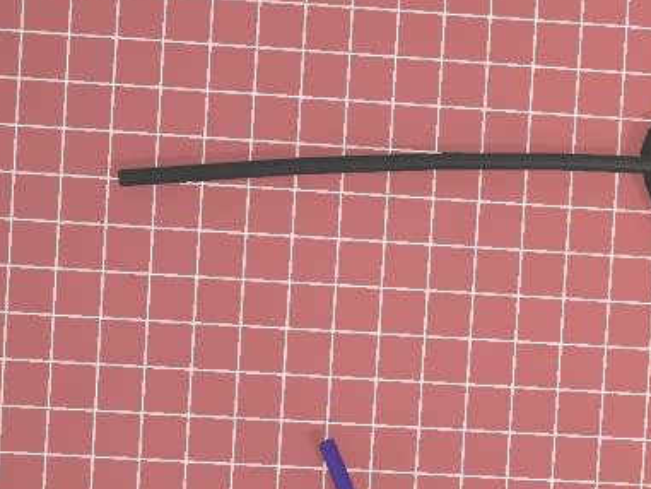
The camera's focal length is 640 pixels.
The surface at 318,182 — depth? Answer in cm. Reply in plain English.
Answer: From the viewpoint of this photo, the surface at 318,182 is 25.2cm away.
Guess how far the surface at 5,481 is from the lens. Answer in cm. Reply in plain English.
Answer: The range from the camera to the surface at 5,481 is 25.1cm.
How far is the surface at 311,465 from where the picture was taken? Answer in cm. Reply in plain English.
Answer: From the lens, the surface at 311,465 is about 25.1cm away.
